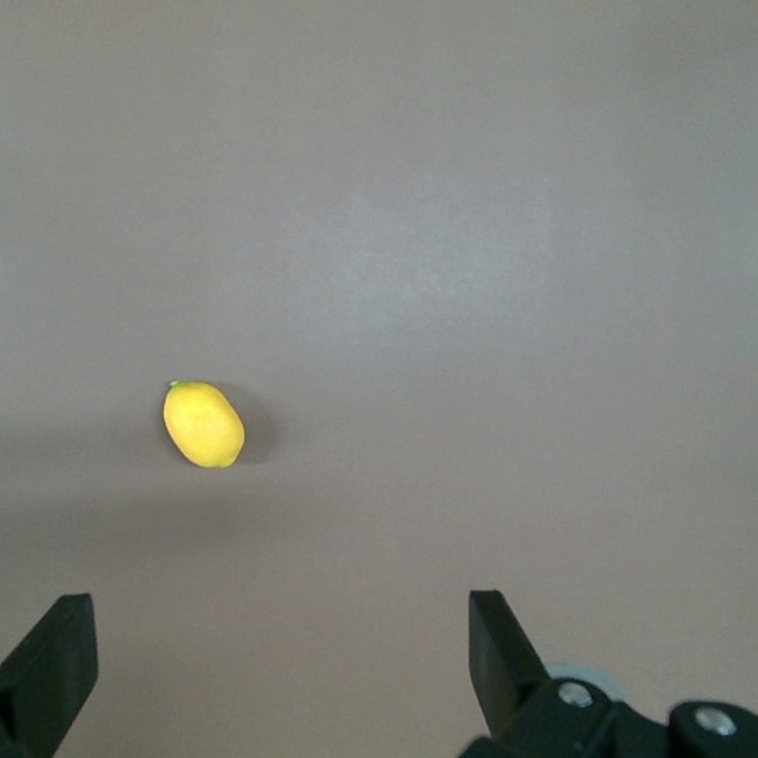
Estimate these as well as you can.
My fingers vs the lemon @ [202, 424]: how far apart, left to right? (in cm)
Left 9.3 cm.
How far forward must the end effector still travel before its fingertips draw even with the lemon @ [202, 424]? (in cm)
39.2 cm.
